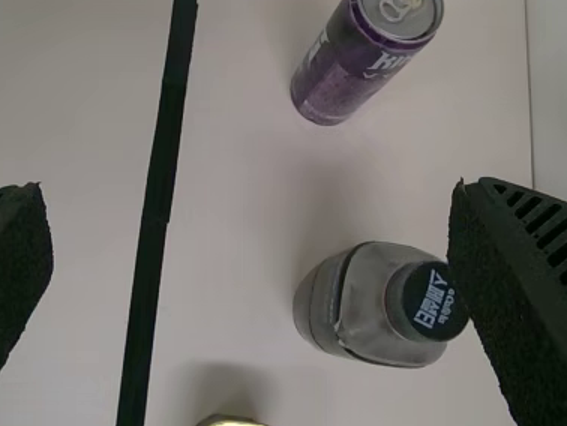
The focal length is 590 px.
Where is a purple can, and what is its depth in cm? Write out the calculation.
Location: (389, 14)
Edges: (333, 13), (394, 73)
Apparent size = √((394 − 333)² + (73 − 13)²) = 86 px
Actual size ≈ 5.3 cm
Depth = focal length × actual size / apparent size = 590 × 5.3 / 86 = 36.4 cm
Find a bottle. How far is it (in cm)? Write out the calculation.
Location: (378, 303)
Edges: (372, 361), (392, 243)
Apparent size = √((392 − 372)² + (361 − 243)²) = 120 px
Actual size ≈ 6.4 cm
Depth = focal length × actual size / apparent size = 590 × 6.4 / 120 = 31.5 cm
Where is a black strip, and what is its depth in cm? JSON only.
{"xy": [162, 168], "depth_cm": 43.3}
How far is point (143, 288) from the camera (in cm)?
40.9
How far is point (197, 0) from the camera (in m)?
0.474
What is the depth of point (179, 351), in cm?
40.5
